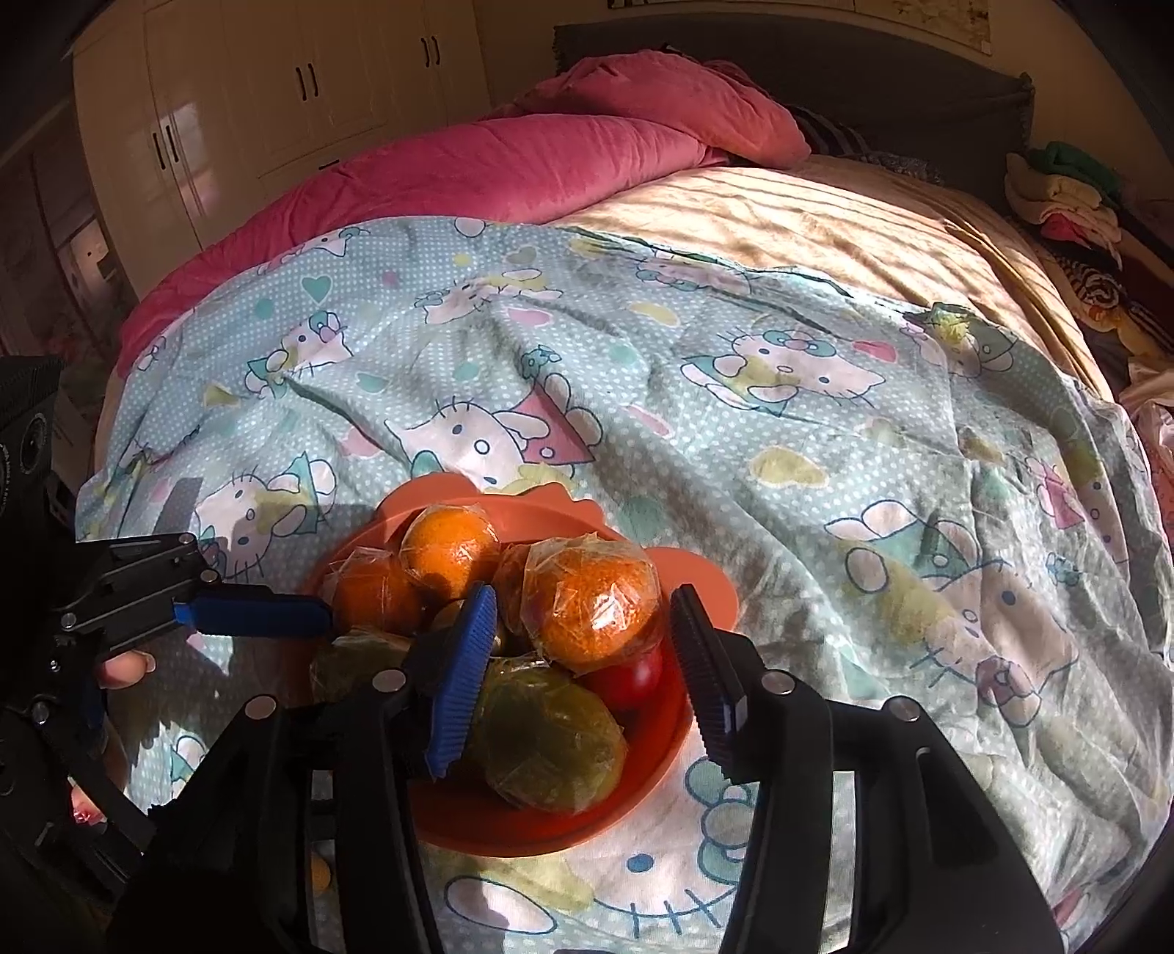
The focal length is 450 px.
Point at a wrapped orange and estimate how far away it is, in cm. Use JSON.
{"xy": [594, 601], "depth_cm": 10.9}
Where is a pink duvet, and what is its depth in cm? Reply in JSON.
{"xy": [513, 161], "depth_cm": 44.3}
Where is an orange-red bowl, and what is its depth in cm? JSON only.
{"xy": [708, 579], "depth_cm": 15.2}
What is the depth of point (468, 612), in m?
0.104
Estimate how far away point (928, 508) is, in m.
0.165
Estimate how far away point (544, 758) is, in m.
0.098
